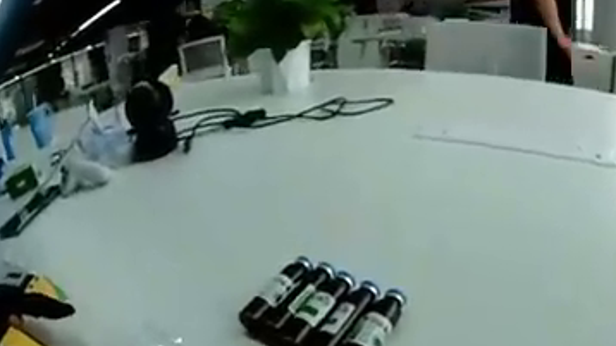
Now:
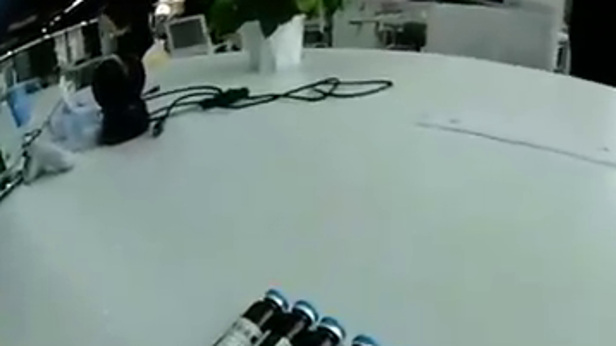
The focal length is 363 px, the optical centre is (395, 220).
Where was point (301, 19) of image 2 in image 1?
[308, 43]
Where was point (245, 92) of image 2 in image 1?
[262, 113]
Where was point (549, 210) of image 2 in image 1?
[522, 200]
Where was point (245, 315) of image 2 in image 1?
[281, 274]
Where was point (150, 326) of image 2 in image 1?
[203, 294]
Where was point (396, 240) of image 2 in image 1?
[395, 225]
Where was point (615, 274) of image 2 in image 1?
[574, 245]
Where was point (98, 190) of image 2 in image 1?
[139, 199]
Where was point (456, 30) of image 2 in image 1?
[454, 46]
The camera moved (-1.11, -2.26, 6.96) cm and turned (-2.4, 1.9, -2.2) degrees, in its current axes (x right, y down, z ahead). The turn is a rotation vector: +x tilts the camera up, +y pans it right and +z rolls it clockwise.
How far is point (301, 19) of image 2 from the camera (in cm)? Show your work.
Same point in image 1: (308, 43)
Lens distortion: too large to triangulate
Estimated depth ≈ 79.9 cm
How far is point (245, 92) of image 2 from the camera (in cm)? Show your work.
Same point in image 1: (262, 113)
Lens distortion: too large to triangulate
Estimated depth ≈ 54.8 cm
